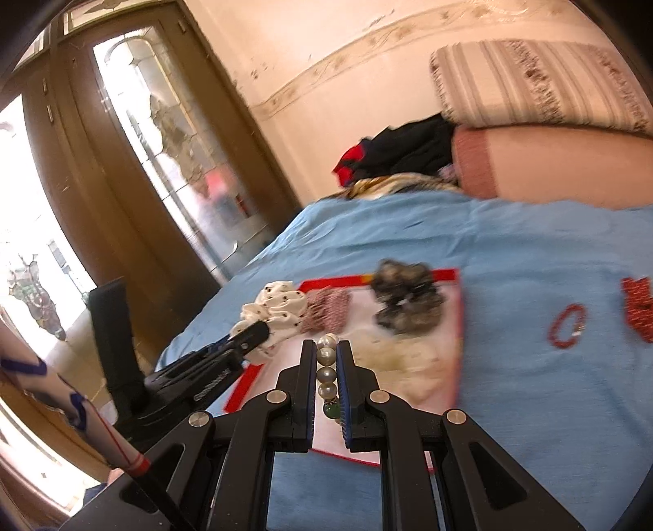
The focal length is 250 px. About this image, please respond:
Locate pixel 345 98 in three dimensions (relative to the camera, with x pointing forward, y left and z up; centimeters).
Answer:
(80.2, -9.0, 73.6)

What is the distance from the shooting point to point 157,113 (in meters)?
0.708

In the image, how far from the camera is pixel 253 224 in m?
1.119

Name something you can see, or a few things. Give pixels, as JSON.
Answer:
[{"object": "pearl necklace", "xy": [327, 373]}]

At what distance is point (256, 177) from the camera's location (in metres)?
1.091

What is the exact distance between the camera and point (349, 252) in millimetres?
530

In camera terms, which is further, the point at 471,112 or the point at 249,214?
the point at 249,214

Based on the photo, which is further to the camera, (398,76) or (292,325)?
(398,76)

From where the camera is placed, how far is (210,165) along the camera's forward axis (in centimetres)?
93.2

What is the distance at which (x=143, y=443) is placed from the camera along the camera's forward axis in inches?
3.74

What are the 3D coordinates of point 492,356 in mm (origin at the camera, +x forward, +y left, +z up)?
(219, -185, -80)

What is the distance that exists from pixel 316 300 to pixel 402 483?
32.9cm

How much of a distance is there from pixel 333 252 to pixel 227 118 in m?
0.931

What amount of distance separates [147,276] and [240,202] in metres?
0.526

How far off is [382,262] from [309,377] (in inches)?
9.32

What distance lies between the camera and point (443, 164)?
23.16 inches

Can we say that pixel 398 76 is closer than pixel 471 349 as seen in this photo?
No

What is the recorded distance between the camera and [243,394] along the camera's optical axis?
12.29 inches
